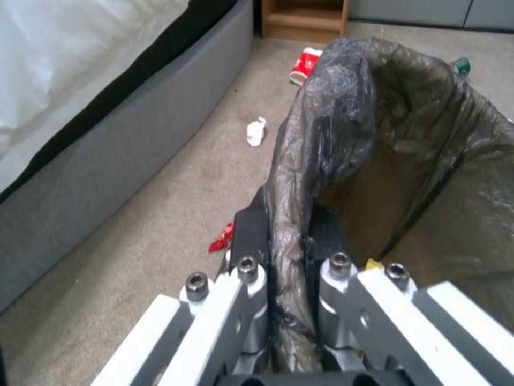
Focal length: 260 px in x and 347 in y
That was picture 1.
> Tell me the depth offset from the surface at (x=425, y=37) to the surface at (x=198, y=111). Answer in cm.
Approximately -35.6 cm
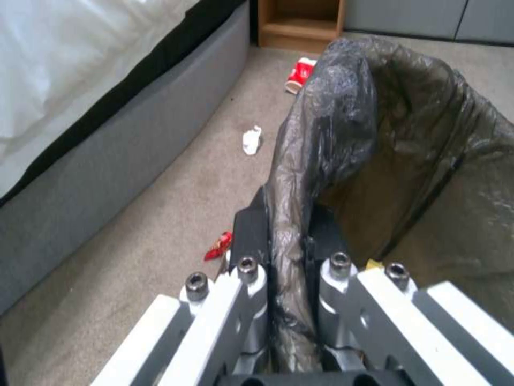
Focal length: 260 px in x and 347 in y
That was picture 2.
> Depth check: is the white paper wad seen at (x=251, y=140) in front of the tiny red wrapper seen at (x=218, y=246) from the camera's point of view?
No
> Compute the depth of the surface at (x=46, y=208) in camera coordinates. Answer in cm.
Approximately 50.8 cm
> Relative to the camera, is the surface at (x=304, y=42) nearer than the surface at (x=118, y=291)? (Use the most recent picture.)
No
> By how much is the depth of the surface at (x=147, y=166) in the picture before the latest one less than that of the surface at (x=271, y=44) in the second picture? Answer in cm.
55.6 cm
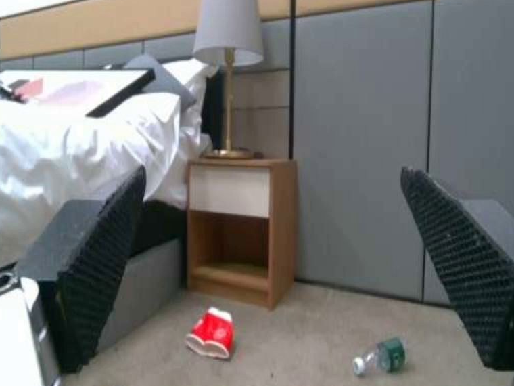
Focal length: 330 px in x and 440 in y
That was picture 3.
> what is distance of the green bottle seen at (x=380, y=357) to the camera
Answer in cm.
Approximately 87.7 cm
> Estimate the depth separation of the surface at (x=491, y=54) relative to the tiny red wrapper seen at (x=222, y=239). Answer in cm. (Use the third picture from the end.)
Approximately 45.3 cm
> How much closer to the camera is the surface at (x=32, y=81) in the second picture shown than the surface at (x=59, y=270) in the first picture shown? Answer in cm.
18.8 cm
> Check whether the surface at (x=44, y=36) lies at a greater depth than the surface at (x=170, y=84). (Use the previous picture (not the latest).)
No
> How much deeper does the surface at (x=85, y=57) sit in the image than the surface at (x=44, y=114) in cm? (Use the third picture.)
Approximately 103.7 cm
